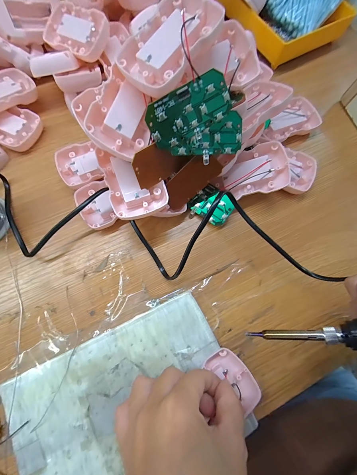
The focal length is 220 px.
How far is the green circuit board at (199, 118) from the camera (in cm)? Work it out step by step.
Edge pixels: (150, 135), (231, 100)
Actual size ≈ 7.8 cm
Apparent size = sqrt((231 - 150)^2 + (135 - 100)^2) = 88 px
Depth = focal length * actual size / apparent size = 220 * 7.8 / 88 = 19.5 cm
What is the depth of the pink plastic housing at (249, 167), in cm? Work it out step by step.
Edge pixels: (217, 180), (288, 163)
Actual size ≈ 8.7 cm
Apparent size = sqrt((288 - 217)^2 + (180 - 163)^2) = 73 px
Depth = focal length * actual size / apparent size = 220 * 8.7 / 73 = 26.2 cm
